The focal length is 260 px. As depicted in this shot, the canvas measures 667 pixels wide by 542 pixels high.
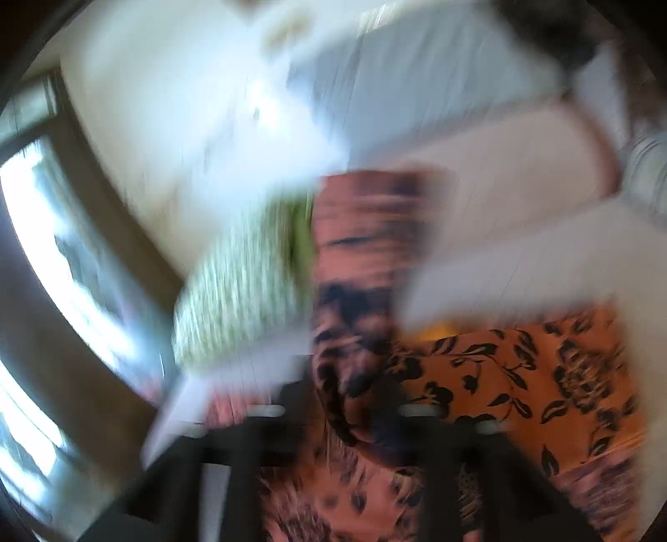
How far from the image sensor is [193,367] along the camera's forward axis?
671mm

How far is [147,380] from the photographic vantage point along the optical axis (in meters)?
0.893

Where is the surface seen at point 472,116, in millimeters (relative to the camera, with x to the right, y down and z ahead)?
(320, -406, 440)

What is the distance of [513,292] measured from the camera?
33.8 centimetres

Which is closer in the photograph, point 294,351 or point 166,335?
point 294,351

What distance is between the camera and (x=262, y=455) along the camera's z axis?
58 mm

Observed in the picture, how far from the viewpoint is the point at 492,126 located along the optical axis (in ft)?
1.365

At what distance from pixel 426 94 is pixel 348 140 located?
0.245 metres

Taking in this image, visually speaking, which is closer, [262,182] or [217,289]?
[217,289]

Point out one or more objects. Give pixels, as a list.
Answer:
- sleeve [358,291]

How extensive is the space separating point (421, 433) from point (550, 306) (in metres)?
0.349

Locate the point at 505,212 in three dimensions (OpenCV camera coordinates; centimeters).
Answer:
(34.2, -15.6, 42.2)

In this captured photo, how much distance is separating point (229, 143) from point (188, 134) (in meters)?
0.206

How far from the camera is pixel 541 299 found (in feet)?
0.958

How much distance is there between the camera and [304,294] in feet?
1.868

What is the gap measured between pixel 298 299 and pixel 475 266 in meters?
0.376

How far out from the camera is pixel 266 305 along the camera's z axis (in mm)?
569
